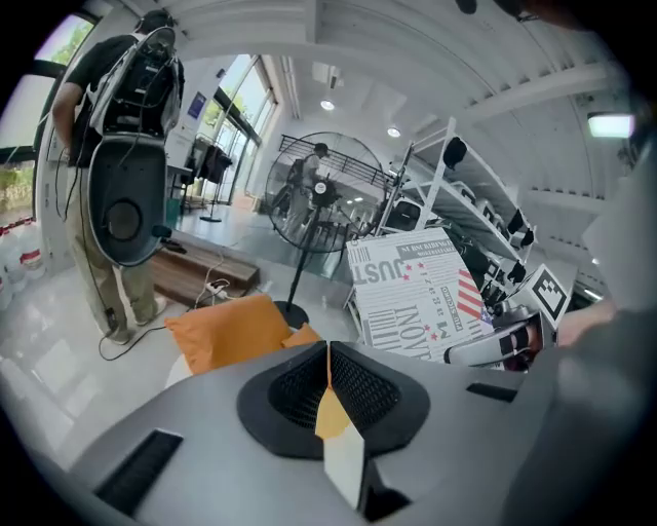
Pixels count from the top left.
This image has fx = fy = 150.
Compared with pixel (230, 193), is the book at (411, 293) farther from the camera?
no
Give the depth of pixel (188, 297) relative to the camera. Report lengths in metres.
0.890
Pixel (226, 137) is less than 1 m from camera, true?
no
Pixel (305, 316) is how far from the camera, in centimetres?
135.8
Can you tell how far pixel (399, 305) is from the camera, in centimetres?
17.3
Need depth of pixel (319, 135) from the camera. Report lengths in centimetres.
79.7
